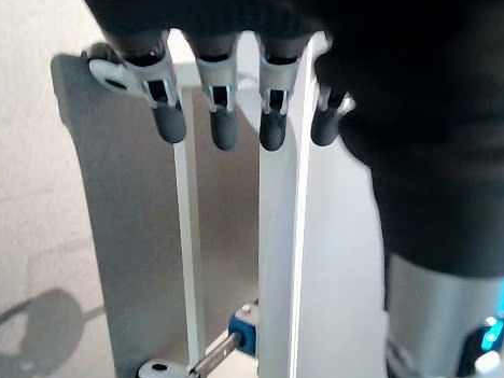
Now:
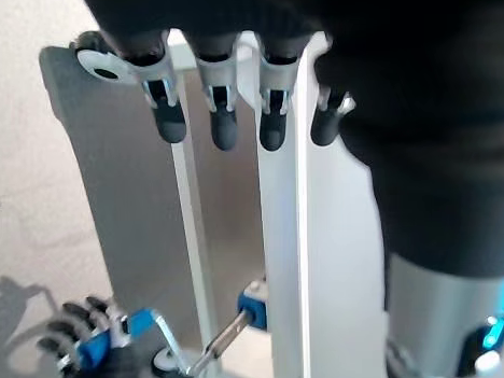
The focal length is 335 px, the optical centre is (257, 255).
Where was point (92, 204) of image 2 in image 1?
[91, 211]
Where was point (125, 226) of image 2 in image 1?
[122, 235]
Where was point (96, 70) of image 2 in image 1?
[106, 80]
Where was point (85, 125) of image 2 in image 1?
[92, 134]
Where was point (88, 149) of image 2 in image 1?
[93, 157]
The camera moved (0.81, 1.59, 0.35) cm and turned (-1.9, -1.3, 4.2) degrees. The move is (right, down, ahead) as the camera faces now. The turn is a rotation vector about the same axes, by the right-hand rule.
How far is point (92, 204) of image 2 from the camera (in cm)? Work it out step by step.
In image 1: (91, 211)
Lens distortion: small
Without the rotation = (91, 211) rotated by (1.9, 1.3, -4.2) degrees = (97, 212)
Disparity in y = 212 − 204 = 8 px, too small to triangulate
Depth ≈ 65.2 cm
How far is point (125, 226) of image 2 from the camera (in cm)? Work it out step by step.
In image 1: (122, 235)
Lens distortion: small
Without the rotation = (122, 235) rotated by (1.9, 1.3, -4.2) degrees = (129, 234)
Disparity in y = 234 − 226 = 8 px, too small to triangulate
Depth ≈ 72.3 cm
